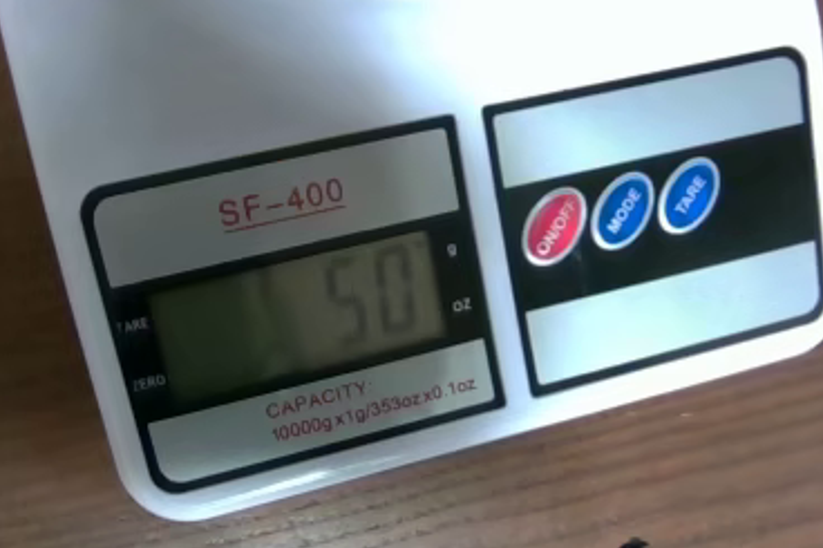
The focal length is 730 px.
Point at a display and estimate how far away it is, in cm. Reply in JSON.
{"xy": [280, 314], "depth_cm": 13.1}
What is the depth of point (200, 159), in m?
0.12
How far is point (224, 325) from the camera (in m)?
0.13
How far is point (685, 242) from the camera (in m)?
0.14
